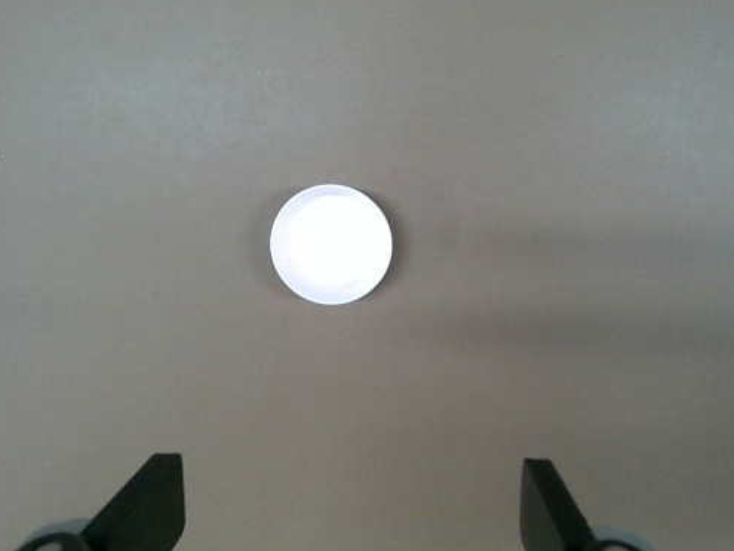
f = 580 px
The distance from the camera to the spot at pixel (232, 88) is 0.580m.
The spot at pixel (534, 449) is at a depth of 0.637m.
The image puts the spot at pixel (448, 394) at a depth of 0.630m.
The estimated distance from the spot at pixel (306, 400) to the spot at pixel (131, 200) is 0.280m.
The distance of the spot at pixel (534, 449) from the spot at pixel (448, 394) is about 0.118m.
Seen from the camera, the spot at pixel (580, 345) lies at a depth of 0.617m.
